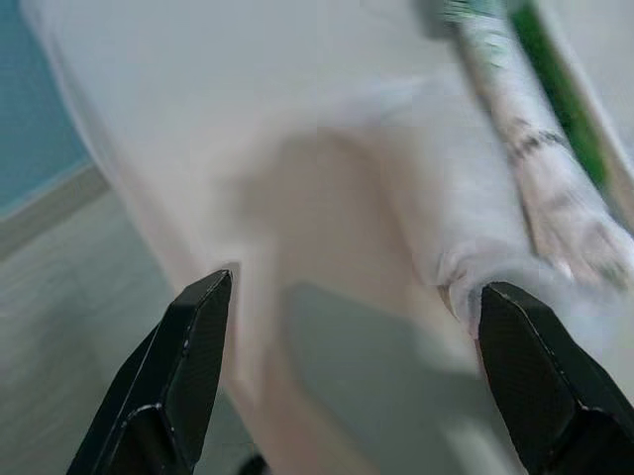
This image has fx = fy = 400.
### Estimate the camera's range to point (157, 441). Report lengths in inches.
2.7 in

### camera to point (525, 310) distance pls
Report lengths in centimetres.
8.4 cm

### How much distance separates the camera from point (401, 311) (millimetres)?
114 mm

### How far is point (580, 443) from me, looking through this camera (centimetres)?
6.9 cm

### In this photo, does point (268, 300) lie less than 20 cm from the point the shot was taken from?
yes

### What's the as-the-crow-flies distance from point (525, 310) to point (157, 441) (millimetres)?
75 mm

